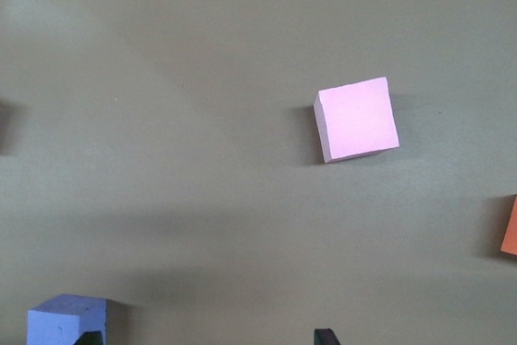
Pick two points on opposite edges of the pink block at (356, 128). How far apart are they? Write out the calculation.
True size ≈ 6.3 cm
Endpoints: (348, 85), (362, 154)
Apparent size = sqrt((362 - 348)^2 + (154 - 85)^2) = 70 px
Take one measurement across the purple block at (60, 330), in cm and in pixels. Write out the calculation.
True size ≈ 7.9 cm
Endpoints: (28, 330), (104, 330)
Apparent size = 104 - 28 = 76 px
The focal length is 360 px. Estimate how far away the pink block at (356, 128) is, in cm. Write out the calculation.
Distance = focal length * true size / apparent size = 360 * 6.3 / 70 = 32.4 cm
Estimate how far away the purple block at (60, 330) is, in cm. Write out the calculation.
Distance = focal length * true size / apparent size = 360 * 7.9 / 76 = 37.4 cm
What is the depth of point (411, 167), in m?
0.367
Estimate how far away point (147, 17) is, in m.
0.401
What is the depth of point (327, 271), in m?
0.382
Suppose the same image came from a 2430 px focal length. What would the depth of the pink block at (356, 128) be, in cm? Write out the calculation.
Distance = focal length * true size / apparent size = 2430 * 6.3 / 70 = 218.7 cm
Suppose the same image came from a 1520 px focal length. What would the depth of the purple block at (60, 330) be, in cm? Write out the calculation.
Distance = focal length * true size / apparent size = 1520 * 7.9 / 76 = 158.0 cm
